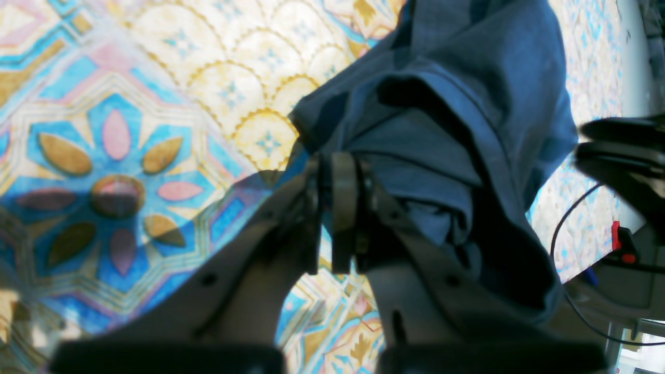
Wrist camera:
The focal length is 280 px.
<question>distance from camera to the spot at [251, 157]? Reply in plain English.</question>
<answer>13.6 cm or so.</answer>
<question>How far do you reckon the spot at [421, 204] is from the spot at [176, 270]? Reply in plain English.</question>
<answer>They're about 12.2 cm apart.</answer>
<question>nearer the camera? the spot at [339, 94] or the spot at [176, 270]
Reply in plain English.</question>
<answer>Looks like the spot at [176, 270].</answer>
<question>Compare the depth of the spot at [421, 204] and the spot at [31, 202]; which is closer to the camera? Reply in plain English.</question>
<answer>The spot at [31, 202].</answer>
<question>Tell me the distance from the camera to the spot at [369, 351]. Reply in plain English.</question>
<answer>Approximately 18.9 cm.</answer>
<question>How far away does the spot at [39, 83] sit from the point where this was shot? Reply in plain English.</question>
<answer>Somewhere near 9.5 cm.</answer>
